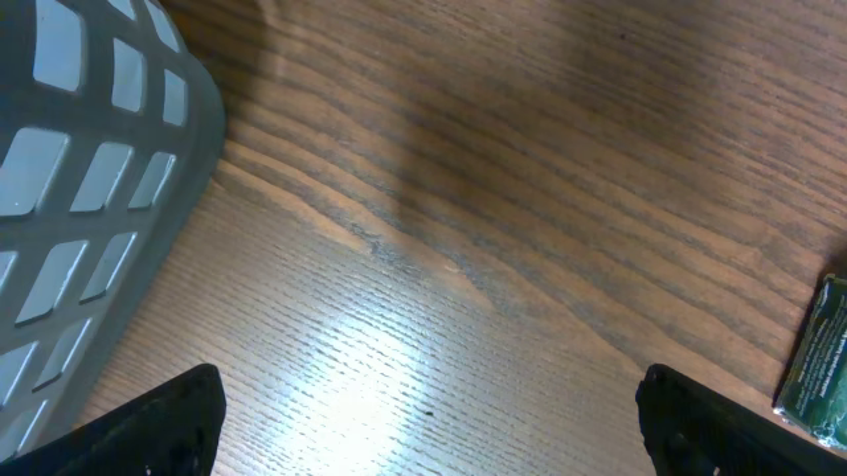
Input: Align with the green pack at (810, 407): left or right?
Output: Right
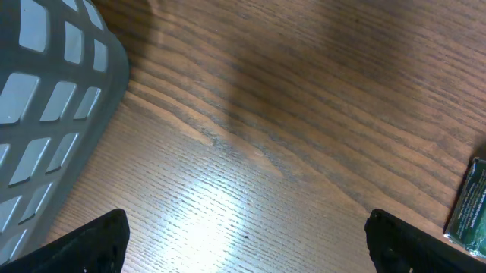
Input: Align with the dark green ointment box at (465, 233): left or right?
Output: Right
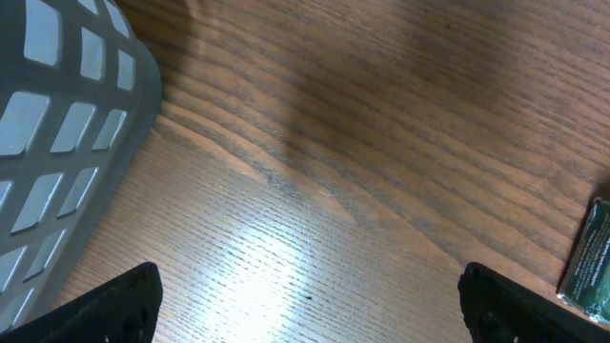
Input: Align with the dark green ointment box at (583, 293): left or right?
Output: Right
